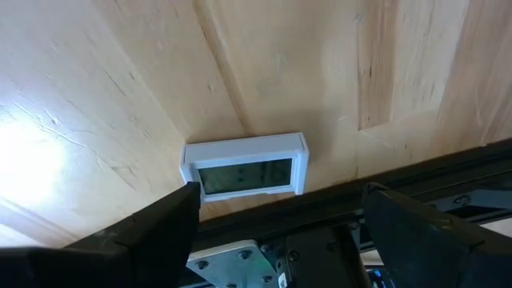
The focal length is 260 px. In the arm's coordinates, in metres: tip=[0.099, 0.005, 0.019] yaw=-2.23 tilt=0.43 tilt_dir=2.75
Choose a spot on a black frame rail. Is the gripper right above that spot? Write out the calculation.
Black frame rail: pixel (416, 192)
Going straight down, the gripper lands at: (273, 153)
Offset right in the image: about 0.090 m
Offset up in the image: about -0.041 m
Image right, in the arm's axes = (cos(yaw), sin(yaw)) = (cos(-2.23), sin(-2.23)) = (-0.612, -0.790)
Image up, in the arm's axes = (-sin(yaw), cos(yaw)) = (0.790, -0.612)
Move = offset right * image right + offset up * image up = 0.090 * (-0.612, -0.790) + (-0.041) * (0.790, -0.612) = (-0.087, -0.046) m
New position = tip + move = (0.099, 0.005) + (-0.087, -0.046) = (0.012, -0.041) m
Length of the move = sqrt((-0.087)^2 + (-0.046)^2) = 0.098 m
Lined up (within 0.02 m)? 0.098 >= 0.02, so no
